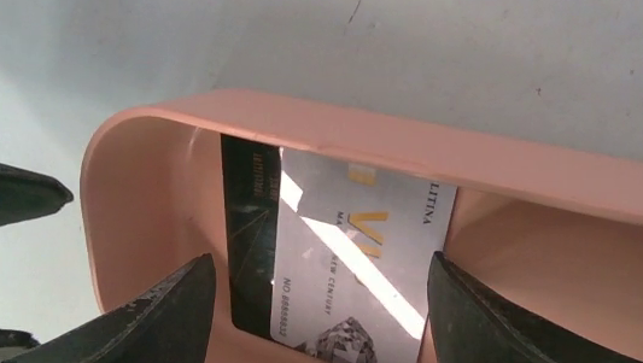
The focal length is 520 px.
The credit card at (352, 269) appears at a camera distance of 6.5 in.
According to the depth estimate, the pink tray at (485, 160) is 4.4 in from the camera.
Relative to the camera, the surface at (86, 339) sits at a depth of 3.4 in.
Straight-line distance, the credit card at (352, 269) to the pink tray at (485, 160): 2.7 in.
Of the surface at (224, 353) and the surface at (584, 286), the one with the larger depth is the surface at (224, 353).
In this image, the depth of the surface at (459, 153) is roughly 4.5 in.
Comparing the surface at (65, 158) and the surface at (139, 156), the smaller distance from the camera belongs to the surface at (139, 156).
